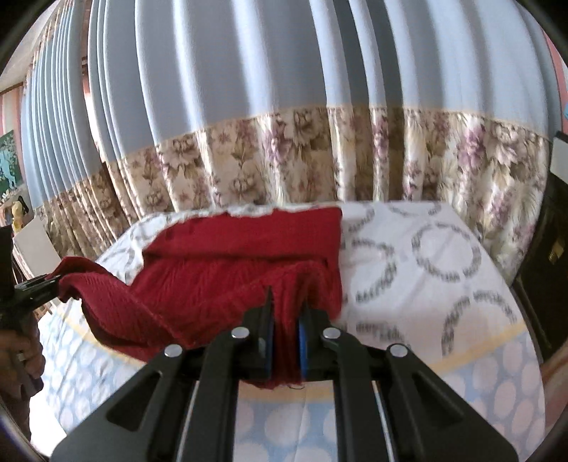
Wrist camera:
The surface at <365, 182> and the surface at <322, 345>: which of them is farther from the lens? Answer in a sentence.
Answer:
Of the surface at <365, 182> and the surface at <322, 345>, the one with the larger depth is the surface at <365, 182>.
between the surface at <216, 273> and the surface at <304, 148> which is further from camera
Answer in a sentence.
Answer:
Looking at the surface at <216, 273> and the surface at <304, 148>, the one further back is the surface at <304, 148>.
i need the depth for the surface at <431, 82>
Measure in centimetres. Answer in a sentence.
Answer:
The surface at <431, 82> is at a depth of 39.7 cm.
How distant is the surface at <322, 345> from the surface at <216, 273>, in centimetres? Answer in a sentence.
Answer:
As the crow flies, the surface at <216, 273> to the surface at <322, 345> is 32.3 cm.
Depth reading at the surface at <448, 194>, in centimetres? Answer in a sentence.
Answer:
The z-distance from the camera to the surface at <448, 194> is 51.3 cm.
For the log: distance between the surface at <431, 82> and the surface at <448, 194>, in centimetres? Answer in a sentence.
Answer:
Taking depth into account, the surface at <431, 82> and the surface at <448, 194> are 34.0 cm apart.
